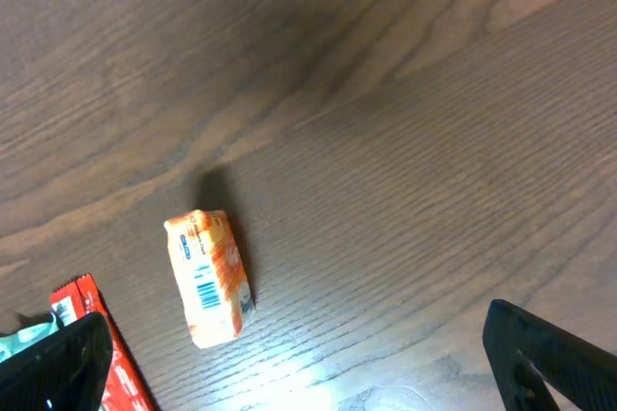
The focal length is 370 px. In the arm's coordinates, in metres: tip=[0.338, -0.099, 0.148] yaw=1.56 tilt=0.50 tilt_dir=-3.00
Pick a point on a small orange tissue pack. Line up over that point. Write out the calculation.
Small orange tissue pack: at (209, 273)
Spot straight below the gripper: (308, 270)
Gap right in the picture ~ -0.052 m
Gap up in the picture ~ 0.003 m
Picture right, in the arm's axes = (cos(yaw), sin(yaw)) = (cos(1.56), sin(1.56)) = (0.011, 1.000)
Picture up, in the arm's axes = (-sin(yaw), cos(yaw)) = (-1.000, 0.011)
Move = gap right * picture right + gap up * picture up = -0.052 * (0.011, 1.000) + 0.003 * (-1.000, 0.011) = (-0.004, -0.052) m
Target = tip + move = (0.338, -0.099) + (-0.004, -0.052) = (0.334, -0.151) m
Distance to move = sqrt((-0.004)**2 + (-0.052)**2) = 0.052 m
Lined up before moving (within 0.02 m)? 0.052 >= 0.02, so no
